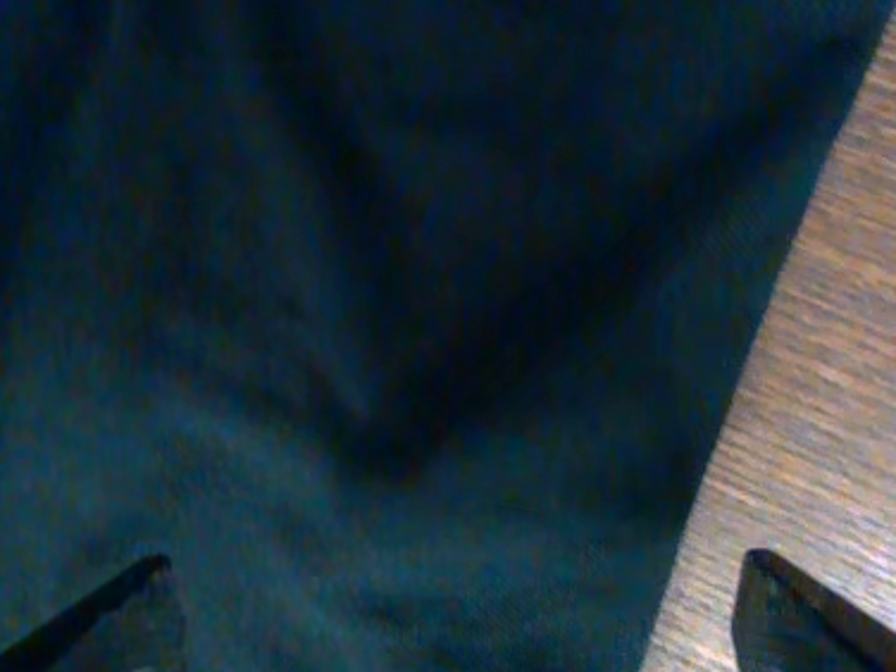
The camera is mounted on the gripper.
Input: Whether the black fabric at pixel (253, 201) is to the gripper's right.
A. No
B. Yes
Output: A
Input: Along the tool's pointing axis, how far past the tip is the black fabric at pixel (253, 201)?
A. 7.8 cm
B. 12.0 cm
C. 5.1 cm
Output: C
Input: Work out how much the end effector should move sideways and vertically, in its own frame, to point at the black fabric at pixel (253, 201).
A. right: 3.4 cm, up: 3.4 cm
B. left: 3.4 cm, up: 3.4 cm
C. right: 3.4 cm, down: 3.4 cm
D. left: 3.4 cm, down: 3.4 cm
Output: B
